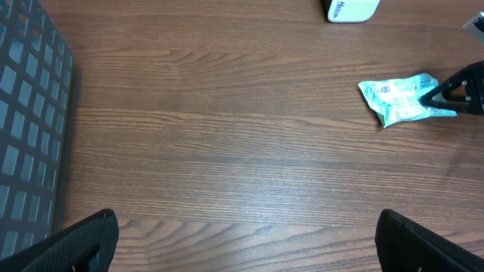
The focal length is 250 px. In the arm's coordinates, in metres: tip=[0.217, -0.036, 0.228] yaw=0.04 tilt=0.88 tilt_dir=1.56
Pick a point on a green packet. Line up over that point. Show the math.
Green packet: at (392, 94)
Spot straight below the gripper: (230, 239)
Offset right in the image ≈ 0.257 m
Offset up in the image ≈ 0.218 m
Image right, in the arm's axes = (cos(yaw), sin(yaw)) = (cos(0.04), sin(0.04)) = (0.999, 0.040)
Image up, in the arm's axes = (-sin(yaw), cos(yaw)) = (-0.040, 0.999)
Move = offset right × image right + offset up × image up = 0.257 × (0.999, 0.040) + 0.218 × (-0.040, 0.999) = (0.248, 0.228) m
Target = tip + move = (0.217, -0.036) + (0.248, 0.228) = (0.465, 0.192) m
Distance to move = √(0.248² + 0.228²) = 0.337 m
Lined up already (within 0.02 m)? 0.337 ≥ 0.02, so no
